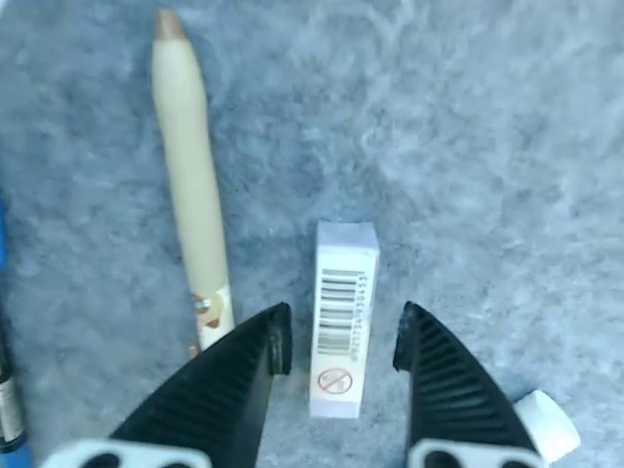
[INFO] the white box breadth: 0.6 in
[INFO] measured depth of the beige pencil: 4.4 in
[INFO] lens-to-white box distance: 4.4 in
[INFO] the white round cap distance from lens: 5.6 in
